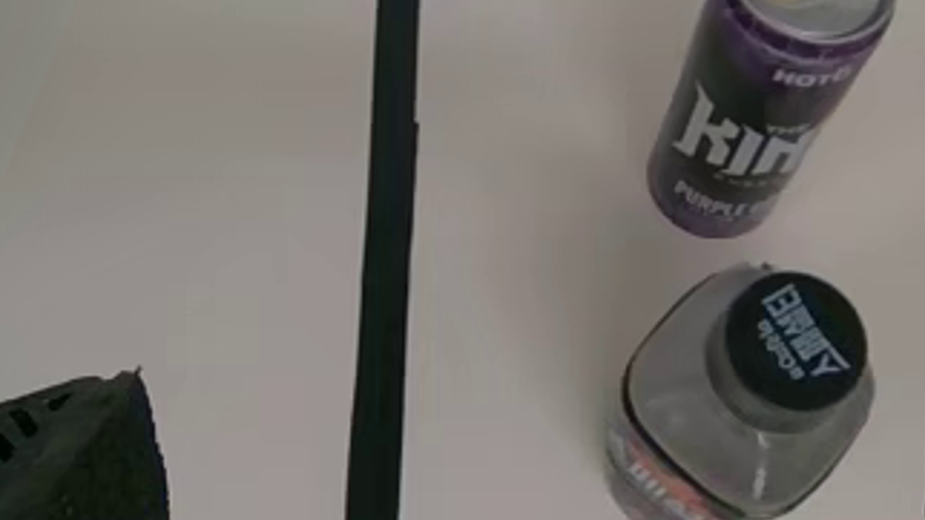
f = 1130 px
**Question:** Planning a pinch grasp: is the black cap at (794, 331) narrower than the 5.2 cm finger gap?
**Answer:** Yep.

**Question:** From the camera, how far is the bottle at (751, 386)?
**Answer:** 29 cm.

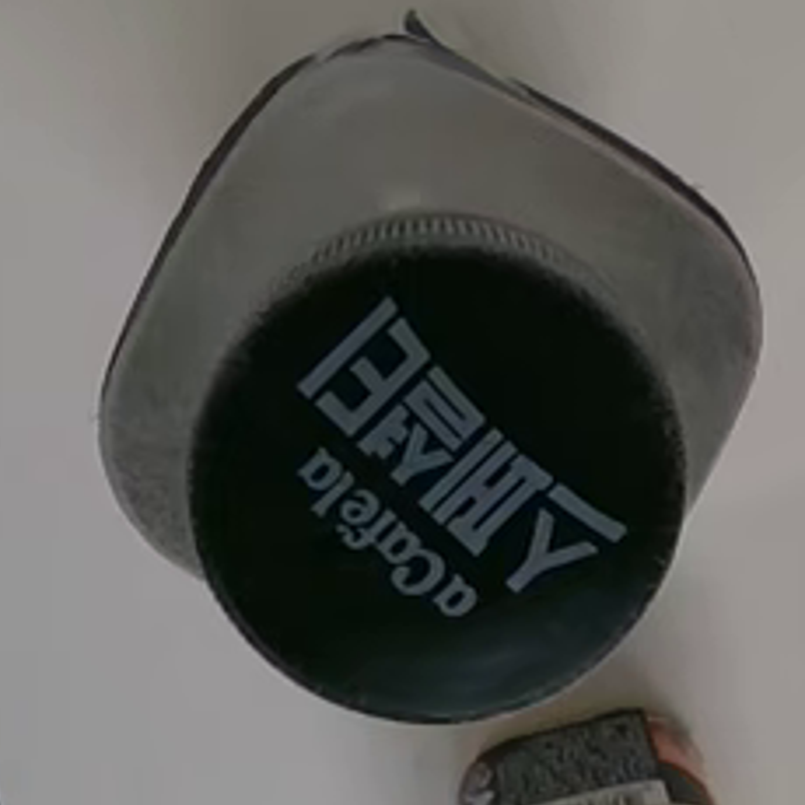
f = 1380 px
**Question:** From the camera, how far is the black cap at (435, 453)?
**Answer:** 11 cm.

